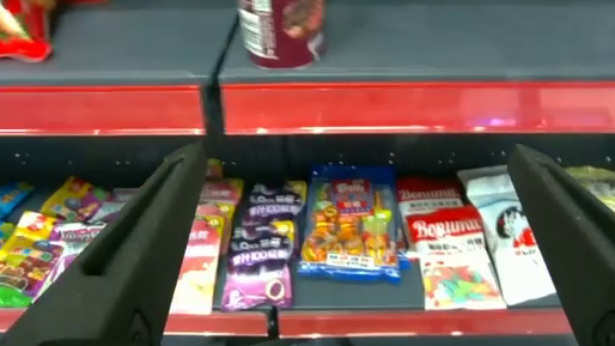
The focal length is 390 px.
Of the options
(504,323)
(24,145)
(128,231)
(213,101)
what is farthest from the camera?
(24,145)

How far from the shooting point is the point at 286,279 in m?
0.629

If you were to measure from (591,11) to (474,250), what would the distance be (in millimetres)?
379

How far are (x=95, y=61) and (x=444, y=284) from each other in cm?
54.9

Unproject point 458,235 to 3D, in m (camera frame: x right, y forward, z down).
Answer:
(0.252, 0.633, 0.104)

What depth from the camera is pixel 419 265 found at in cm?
63.3

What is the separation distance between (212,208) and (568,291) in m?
0.673

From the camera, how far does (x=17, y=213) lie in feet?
2.566

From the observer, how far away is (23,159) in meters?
0.832

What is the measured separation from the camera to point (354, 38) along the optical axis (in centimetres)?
35.4

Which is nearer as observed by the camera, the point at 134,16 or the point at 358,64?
the point at 358,64

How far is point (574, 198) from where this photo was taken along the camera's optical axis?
0.099 meters

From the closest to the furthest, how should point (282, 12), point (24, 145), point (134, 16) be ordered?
point (282, 12)
point (134, 16)
point (24, 145)

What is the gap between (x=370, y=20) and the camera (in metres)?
0.380

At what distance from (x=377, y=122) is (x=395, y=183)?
478 millimetres

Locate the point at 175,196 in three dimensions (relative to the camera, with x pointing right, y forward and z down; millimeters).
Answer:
(-34, 103, 6)

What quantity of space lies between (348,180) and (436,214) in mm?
172

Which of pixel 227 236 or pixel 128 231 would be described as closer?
pixel 128 231

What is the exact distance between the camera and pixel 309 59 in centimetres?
31.9

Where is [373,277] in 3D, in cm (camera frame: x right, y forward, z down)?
(10.6, 61.5, 16.6)

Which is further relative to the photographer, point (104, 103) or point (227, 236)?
point (227, 236)

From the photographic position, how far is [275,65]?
0.316 m

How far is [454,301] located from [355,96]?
0.434m
